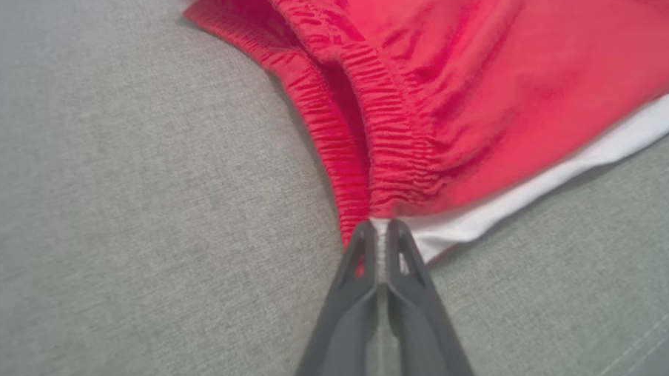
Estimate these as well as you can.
**Question:** depth from camera for the surface at (607,32)
[centimeters] A rough figure will do.
**Answer:** 18

**Question:** I'd like to know how much farther the surface at (573,152) is than the surface at (593,335) from where the camera is. [centimeters] A rough figure will do.
**Answer:** 3

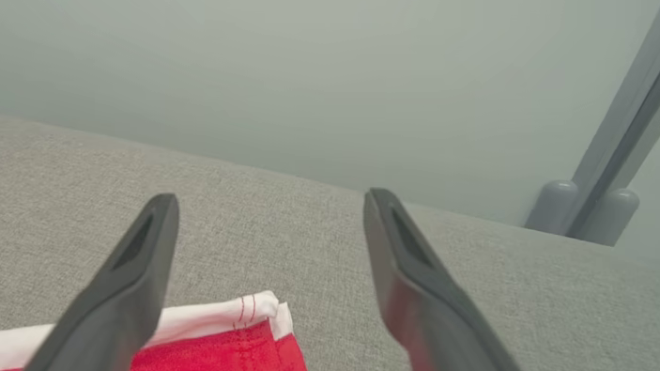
**Question:** depth from camera for the surface at (218,66)
[centimeters] A rough figure will do.
**Answer:** 61

**Question:** I'd like to know how much farther the surface at (659,85) is than the surface at (119,217) from where the camera is. [centimeters] A rough figure will do.
**Answer:** 20

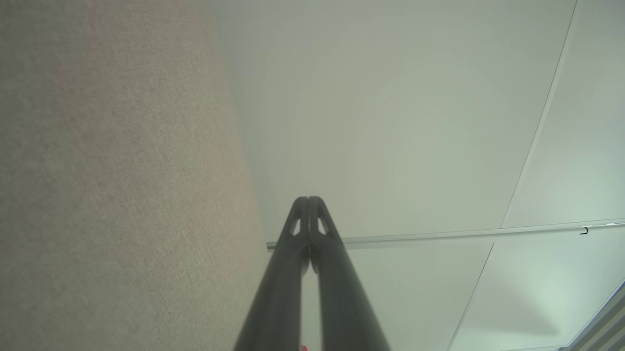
**Question:** depth from camera for the surface at (80,165)
[centimeters] A rough figure will do.
**Answer:** 14

**Question:** I'd like to know how much farther the surface at (474,47) is than the surface at (117,99) from where the camera is. [centimeters] A rough figure will do.
**Answer:** 39

